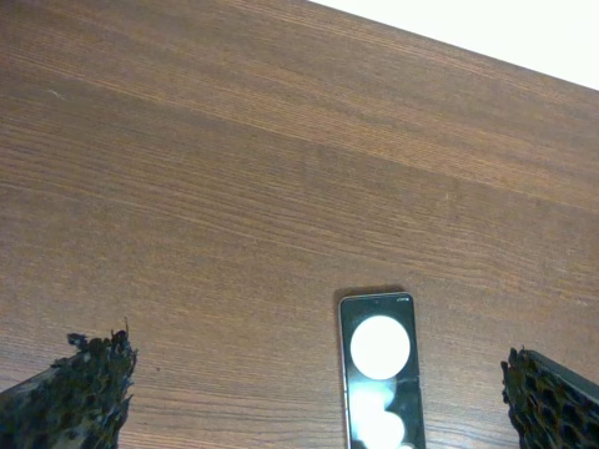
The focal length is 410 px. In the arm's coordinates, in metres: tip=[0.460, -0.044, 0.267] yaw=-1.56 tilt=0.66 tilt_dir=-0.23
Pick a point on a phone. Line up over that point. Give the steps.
Phone: at (384, 425)
Where the gripper would land: (269, 316)
Gap right in the picture: about 0.106 m
Gap up in the picture: about -0.095 m
Picture right, in the arm's axes = (cos(yaw), sin(yaw)) = (cos(-1.56), sin(-1.56)) = (0.011, -1.000)
Picture up, in the arm's axes = (-sin(yaw), cos(yaw)) = (1.000, 0.011)
Move = gap right * picture right + gap up * picture up = 0.106 * (0.011, -1.000) + (-0.095) * (1.000, 0.011) = (-0.094, -0.107) m
New position = tip + move = (0.460, -0.044) + (-0.094, -0.107) = (0.366, -0.151) m
Length of the move = sqrt((-0.094)^2 + (-0.107)^2) = 0.142 m
Lined up to begin with (within 0.02 m)? 0.142 >= 0.02, so no
